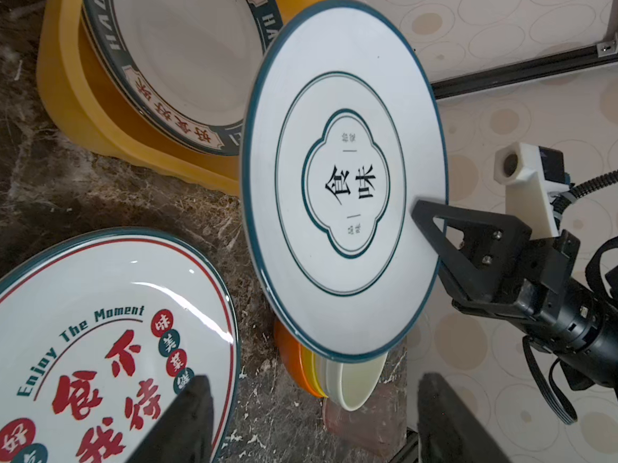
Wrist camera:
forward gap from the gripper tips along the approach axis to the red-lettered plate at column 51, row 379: 74 mm
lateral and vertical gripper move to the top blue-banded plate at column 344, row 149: 22 mm right, then 10 mm up
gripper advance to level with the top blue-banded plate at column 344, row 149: 148 mm
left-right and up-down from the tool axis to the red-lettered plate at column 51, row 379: 145 mm left, then 90 mm down
